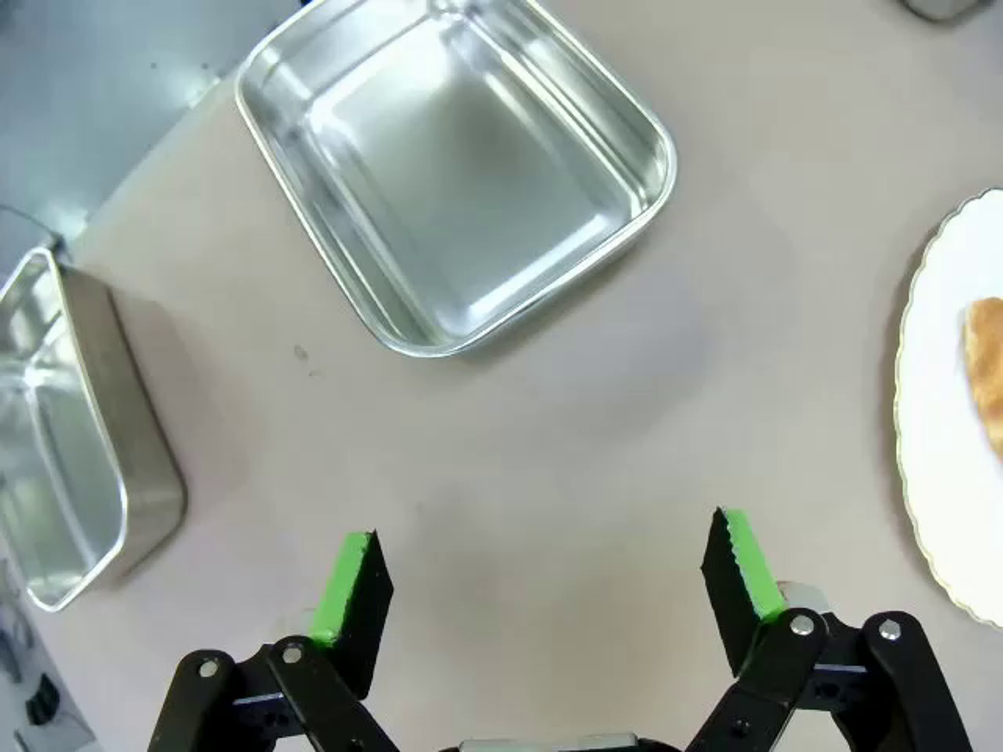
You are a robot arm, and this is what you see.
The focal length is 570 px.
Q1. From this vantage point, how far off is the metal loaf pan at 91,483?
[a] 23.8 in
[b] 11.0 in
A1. b

